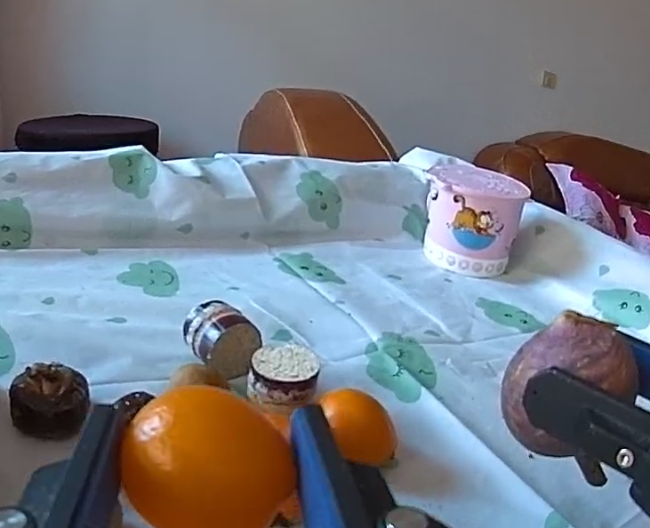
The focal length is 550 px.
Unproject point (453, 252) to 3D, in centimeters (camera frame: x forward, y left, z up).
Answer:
(49.4, -12.0, 1.1)

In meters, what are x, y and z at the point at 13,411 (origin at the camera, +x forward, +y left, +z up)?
(0.198, 0.130, -0.064)

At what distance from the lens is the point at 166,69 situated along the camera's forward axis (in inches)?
92.41

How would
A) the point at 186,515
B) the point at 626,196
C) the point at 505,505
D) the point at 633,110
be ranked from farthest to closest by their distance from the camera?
the point at 633,110 > the point at 626,196 > the point at 505,505 > the point at 186,515

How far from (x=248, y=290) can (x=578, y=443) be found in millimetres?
269

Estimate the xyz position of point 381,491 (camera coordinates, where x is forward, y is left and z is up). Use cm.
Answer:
(9.2, -1.2, -4.0)

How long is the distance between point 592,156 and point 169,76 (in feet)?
7.192

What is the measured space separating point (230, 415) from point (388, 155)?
55.14 inches

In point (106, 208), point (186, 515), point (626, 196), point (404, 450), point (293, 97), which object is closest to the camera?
point (186, 515)

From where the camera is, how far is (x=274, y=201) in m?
0.496

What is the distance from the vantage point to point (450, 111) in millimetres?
2689

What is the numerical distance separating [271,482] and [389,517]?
0.030 metres

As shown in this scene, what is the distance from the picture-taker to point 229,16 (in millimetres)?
2321

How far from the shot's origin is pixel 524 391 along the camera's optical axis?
0.159 metres

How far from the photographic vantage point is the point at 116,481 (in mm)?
97

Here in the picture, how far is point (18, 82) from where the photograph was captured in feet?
7.129

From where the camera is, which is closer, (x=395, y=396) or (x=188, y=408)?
(x=188, y=408)

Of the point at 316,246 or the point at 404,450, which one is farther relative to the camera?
the point at 316,246

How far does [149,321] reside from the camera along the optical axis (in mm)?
312

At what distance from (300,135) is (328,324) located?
116.3 centimetres

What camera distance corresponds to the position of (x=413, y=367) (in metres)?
0.313

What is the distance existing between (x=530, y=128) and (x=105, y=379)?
2958 mm

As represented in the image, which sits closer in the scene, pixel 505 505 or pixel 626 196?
pixel 505 505
